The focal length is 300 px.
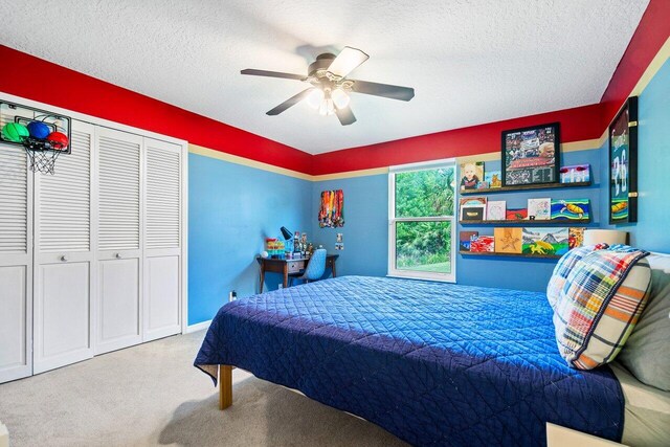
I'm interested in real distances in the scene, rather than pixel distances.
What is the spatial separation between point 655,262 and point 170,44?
117 inches

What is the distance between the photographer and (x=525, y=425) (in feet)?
3.37

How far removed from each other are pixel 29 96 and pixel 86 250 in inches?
49.1

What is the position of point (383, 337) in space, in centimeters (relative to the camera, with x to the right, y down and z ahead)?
(22, 52, 138)

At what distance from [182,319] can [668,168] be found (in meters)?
3.94

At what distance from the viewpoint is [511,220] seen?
3.40m

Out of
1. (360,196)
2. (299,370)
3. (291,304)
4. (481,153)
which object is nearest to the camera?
(299,370)

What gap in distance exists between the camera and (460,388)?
1.14 metres

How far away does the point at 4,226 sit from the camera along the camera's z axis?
2211mm

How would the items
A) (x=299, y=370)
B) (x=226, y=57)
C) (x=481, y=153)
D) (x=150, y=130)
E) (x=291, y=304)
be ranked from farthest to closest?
1. (x=481, y=153)
2. (x=150, y=130)
3. (x=226, y=57)
4. (x=291, y=304)
5. (x=299, y=370)

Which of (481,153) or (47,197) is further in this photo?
(481,153)

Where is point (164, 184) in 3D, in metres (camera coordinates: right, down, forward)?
(-1.75, -0.40, 3.14)

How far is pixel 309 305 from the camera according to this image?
192 cm

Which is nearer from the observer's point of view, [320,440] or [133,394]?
[320,440]

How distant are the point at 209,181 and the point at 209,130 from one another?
1.97 feet

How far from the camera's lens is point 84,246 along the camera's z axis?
2.59 metres

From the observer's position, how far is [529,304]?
6.46ft

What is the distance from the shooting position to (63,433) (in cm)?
169

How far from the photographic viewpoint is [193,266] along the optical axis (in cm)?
340

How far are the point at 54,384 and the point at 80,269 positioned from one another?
2.84 feet

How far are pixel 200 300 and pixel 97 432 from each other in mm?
1794

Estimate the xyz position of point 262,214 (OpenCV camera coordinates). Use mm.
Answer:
(-1008, -130, 4219)
